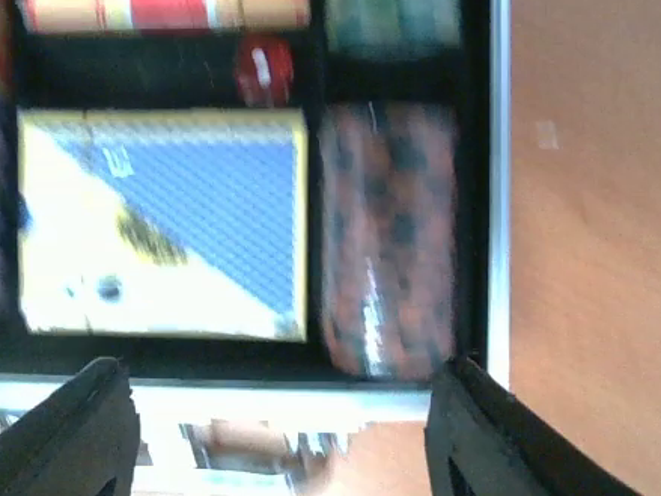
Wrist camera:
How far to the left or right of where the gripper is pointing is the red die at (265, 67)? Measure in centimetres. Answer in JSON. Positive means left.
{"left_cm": 0.6}
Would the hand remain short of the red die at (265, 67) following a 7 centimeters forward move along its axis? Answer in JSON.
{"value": true}
